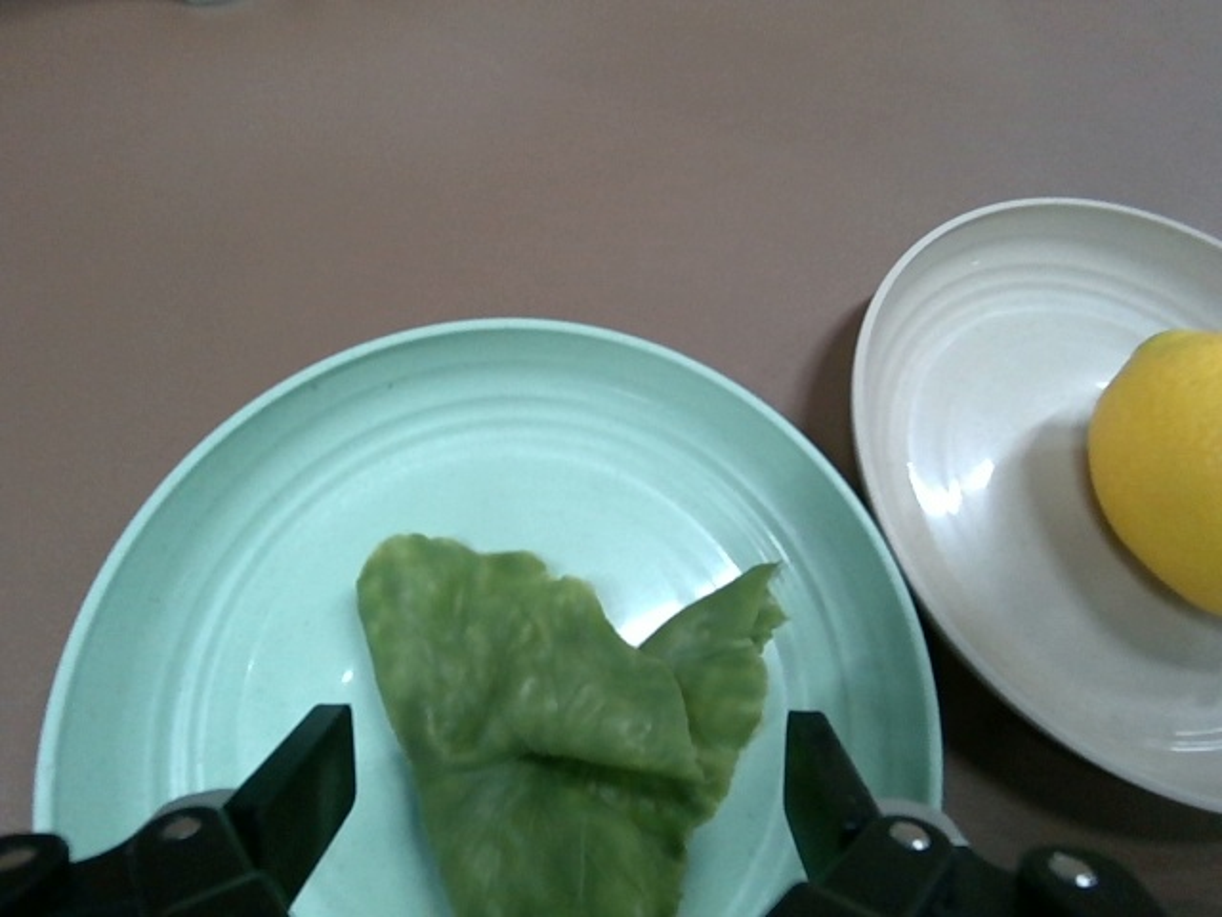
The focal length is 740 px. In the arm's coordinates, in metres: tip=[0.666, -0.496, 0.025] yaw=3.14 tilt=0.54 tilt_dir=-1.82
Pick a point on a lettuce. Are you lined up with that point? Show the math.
Lettuce: at (569, 753)
Going straight down, the gripper lands at: (570, 746)
Error right in the image ≈ 0.000 m
Error up in the image ≈ -0.002 m
Image right, in the arm's axes = (cos(yaw), sin(yaw)) = (cos(3.14), sin(3.14)) = (-1.000, 0.002)
Image up, in the arm's axes = (-sin(yaw), cos(yaw)) = (-0.002, -1.000)
Move = error right · image right + error up · image up = 0.000 · (-1.000, 0.002) + (-0.002) · (-0.002, -1.000) = (0.000, 0.002) m
Goal = tip + move = (0.666, -0.496) + (0.000, 0.002) = (0.666, -0.494) m
Distance to move = √(0.000² + 0.002²) = 0.002 m
Lined up (within 0.02 m)? 0.002 < 0.02, so yes
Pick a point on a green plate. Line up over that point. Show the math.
Green plate: at (583, 447)
Going straight down, the gripper lands at: (570, 746)
Error right in the image ≈ 0.004 m
Error up in the image ≈ 0.083 m
Image right, in the arm's axes = (cos(yaw), sin(yaw)) = (cos(3.14), sin(3.14)) = (-1.000, 0.002)
Image up, in the arm's axes = (-sin(yaw), cos(yaw)) = (-0.002, -1.000)
Move = error right · image right + error up · image up = 0.004 · (-1.000, 0.002) + 0.083 · (-0.002, -1.000) = (-0.004, -0.083) m
Goal = tip + move = (0.666, -0.496) + (-0.004, -0.083) = (0.662, -0.579) m
Distance to move = √((-0.004)² + (-0.083)²) = 0.083 m
Lined up already (within 0.02 m)? 0.083 ≥ 0.02, so no
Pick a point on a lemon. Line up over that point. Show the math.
Lemon: at (1156, 421)
Going straight down, the gripper lands at: (570, 746)
Error right in the image ≈ 0.165 m
Error up in the image ≈ 0.084 m
Image right, in the arm's axes = (cos(yaw), sin(yaw)) = (cos(3.14), sin(3.14)) = (-1.000, 0.002)
Image up, in the arm's axes = (-sin(yaw), cos(yaw)) = (-0.002, -1.000)
Move = error right · image right + error up · image up = 0.165 · (-1.000, 0.002) + 0.084 · (-0.002, -1.000) = (-0.165, -0.084) m
Goal = tip + move = (0.666, -0.496) + (-0.165, -0.084) = (0.501, -0.580) m
Distance to move = √((-0.165)² + (-0.084)²) = 0.185 m
Lined up already (within 0.02 m)? 0.185 ≥ 0.02, so no
